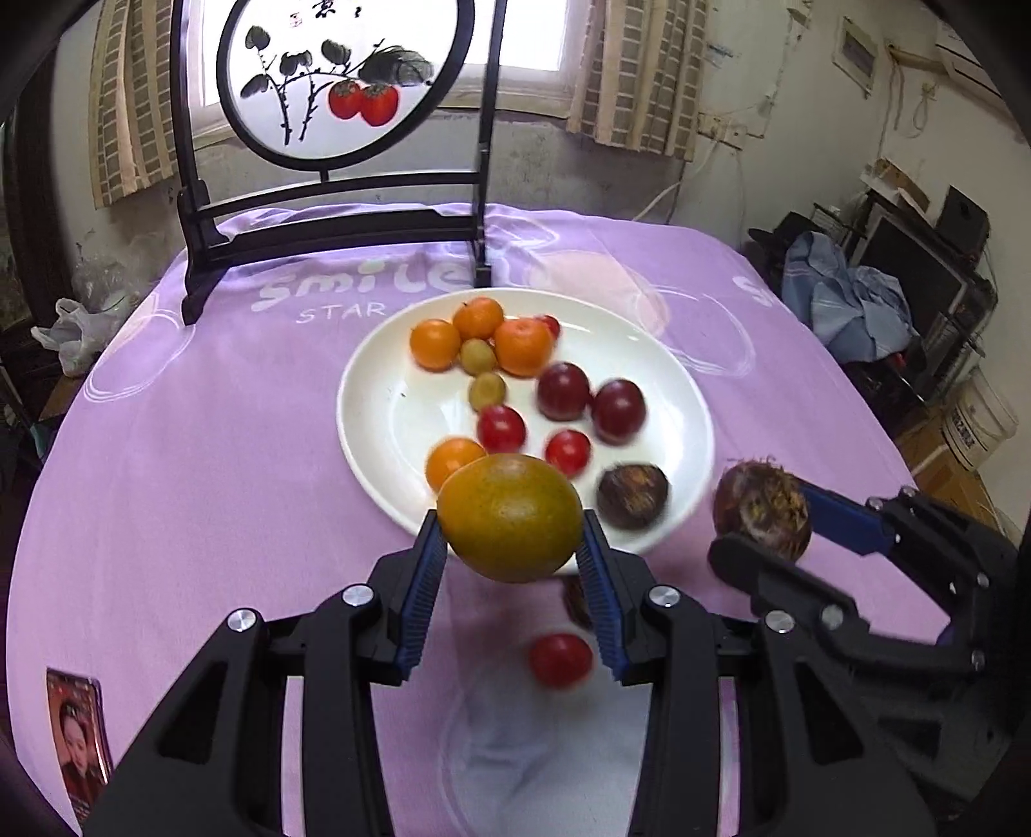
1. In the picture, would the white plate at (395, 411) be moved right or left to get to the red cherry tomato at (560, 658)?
right
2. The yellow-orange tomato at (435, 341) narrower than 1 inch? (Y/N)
N
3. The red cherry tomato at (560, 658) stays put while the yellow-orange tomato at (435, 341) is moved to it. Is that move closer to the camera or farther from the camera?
closer
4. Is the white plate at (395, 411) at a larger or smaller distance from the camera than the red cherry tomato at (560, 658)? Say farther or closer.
farther
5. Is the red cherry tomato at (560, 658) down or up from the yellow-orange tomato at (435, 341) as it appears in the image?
down
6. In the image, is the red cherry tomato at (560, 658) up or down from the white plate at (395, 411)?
down
